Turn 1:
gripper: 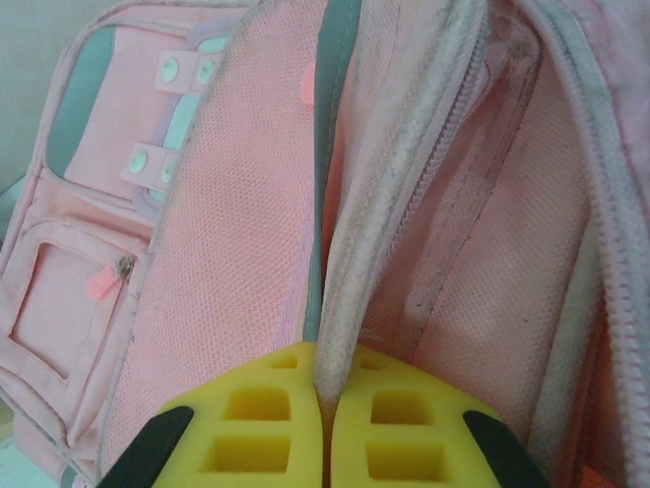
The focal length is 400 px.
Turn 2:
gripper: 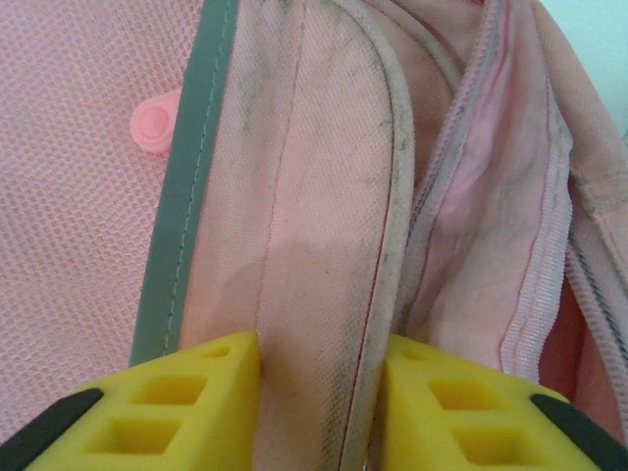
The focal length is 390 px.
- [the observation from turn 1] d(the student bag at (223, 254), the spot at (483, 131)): 8.0 centimetres
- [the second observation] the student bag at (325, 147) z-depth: 8.1 centimetres
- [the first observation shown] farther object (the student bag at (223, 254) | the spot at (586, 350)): the student bag at (223, 254)
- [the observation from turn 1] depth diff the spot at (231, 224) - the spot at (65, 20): -21.1 centimetres
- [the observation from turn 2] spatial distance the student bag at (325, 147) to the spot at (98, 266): 7.6 centimetres
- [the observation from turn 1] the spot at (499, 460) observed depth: 5.2 centimetres
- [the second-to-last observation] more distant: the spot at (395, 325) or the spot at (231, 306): the spot at (231, 306)
